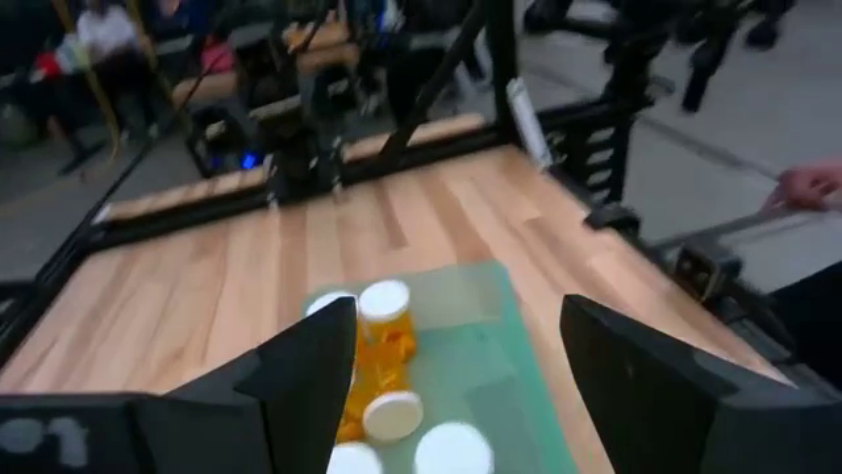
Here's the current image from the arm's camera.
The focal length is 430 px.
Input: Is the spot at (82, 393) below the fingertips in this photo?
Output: Yes.
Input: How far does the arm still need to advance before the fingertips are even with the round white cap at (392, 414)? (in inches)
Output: Approximately 6.4 in.
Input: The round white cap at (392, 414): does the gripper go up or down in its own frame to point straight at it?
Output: Down.
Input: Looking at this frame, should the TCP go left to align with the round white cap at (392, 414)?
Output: Yes.
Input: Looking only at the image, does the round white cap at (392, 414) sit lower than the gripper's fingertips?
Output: Yes.
